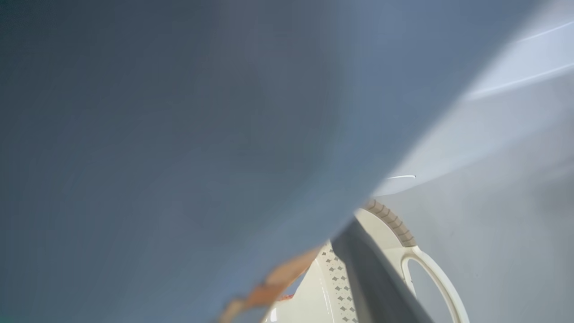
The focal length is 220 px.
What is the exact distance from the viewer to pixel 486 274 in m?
0.386

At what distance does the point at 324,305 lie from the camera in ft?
0.892

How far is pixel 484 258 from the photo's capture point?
1.306ft

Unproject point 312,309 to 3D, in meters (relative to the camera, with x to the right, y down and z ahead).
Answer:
(0.033, 0.190, 0.268)

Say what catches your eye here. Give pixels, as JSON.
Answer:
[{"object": "blurred blue clothes", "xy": [179, 135]}]

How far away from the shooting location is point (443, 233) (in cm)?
39.3

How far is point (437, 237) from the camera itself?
0.389 metres

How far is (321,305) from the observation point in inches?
10.70

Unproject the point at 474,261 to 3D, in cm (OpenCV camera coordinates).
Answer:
(34.6, 19.8, 39.1)

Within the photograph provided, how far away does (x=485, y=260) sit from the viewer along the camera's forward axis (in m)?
0.396

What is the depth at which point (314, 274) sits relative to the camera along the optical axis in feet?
0.923

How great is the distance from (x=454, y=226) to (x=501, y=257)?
123mm
